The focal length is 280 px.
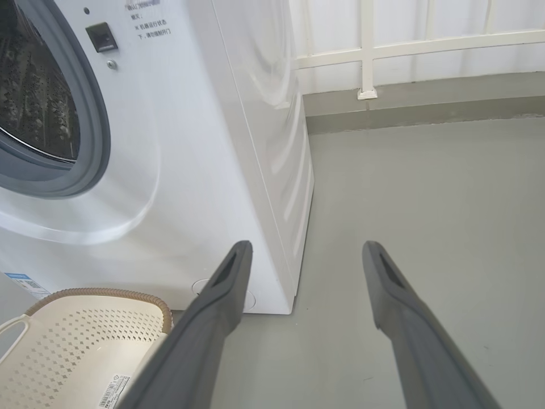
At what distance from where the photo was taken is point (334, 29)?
34.63 inches

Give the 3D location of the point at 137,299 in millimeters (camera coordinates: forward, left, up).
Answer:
(429, 200, -142)

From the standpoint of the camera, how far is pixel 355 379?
380 millimetres

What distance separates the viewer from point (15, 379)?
0.428 meters

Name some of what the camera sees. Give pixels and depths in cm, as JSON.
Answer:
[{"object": "white railing", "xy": [445, 43], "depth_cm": 81.7}, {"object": "grey floor", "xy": [474, 227], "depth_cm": 53.0}]

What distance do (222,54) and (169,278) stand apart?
1.116ft

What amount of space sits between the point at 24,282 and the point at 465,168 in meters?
1.023

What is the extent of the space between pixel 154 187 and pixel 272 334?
0.304 m

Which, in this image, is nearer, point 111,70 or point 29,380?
point 111,70

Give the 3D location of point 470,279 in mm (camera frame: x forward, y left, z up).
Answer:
(449, -343, -130)

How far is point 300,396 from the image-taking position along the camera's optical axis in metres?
0.384

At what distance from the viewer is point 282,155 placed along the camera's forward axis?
0.431 metres

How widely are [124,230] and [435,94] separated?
101.8 cm

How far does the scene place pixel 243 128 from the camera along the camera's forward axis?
0.289 metres

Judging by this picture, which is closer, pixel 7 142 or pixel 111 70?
pixel 111 70

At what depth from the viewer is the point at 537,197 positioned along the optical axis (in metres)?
0.548

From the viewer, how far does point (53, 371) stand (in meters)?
0.477

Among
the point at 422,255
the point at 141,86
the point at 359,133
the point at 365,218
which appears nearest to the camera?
the point at 141,86
